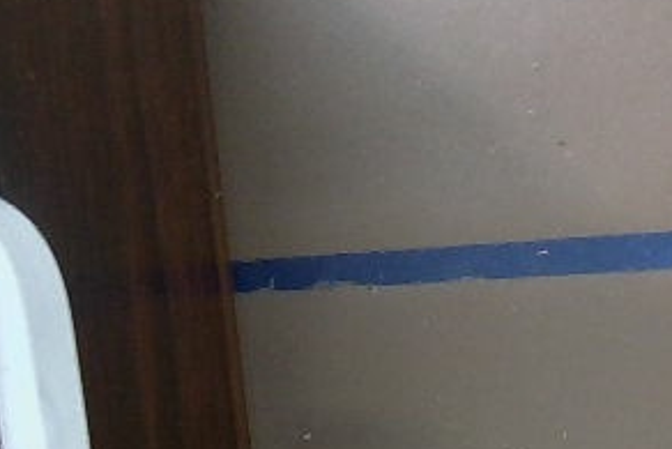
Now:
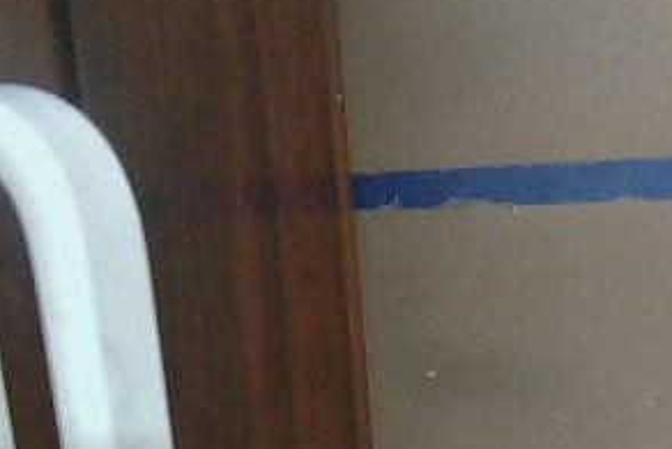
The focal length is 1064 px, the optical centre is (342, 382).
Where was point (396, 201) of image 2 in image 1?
[272, 284]
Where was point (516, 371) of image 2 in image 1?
[382, 431]
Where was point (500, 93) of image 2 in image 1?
[358, 190]
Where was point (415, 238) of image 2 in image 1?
[289, 316]
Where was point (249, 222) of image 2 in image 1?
[143, 302]
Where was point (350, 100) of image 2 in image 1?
[228, 197]
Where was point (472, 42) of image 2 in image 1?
[333, 147]
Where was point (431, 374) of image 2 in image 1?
[307, 436]
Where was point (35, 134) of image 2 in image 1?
out of view
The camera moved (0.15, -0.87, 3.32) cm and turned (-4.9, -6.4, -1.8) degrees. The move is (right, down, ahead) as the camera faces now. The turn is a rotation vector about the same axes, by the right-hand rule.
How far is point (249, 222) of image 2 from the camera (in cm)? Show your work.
In image 1: (143, 302)
Lens distortion: small
Corrected for the turn = (143, 302) rotated by (4.9, 6.4, 1.8) degrees = (267, 207)
Shift in x = 267 - 249 = 18 px
Pixels from centre = 267 - 342 = -75 px
Depth = (focal length × move right - pixels from centre × move ahead) / shift = (1064 × 0.15 - (-75) × 3.32) / 18 = (159.6 - (-249)) / 18 = 408.6 / 18 = 22.7 cm
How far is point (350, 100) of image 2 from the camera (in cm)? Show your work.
In image 1: (228, 197)
Lens distortion: small
Corrected for the turn = (228, 197) rotated by (4.9, 6.4, 1.8) degrees = (354, 101)
Shift in x = 354 - 350 = 4 px, too small to triangulate
Estimated depth ≈ 27.3 cm
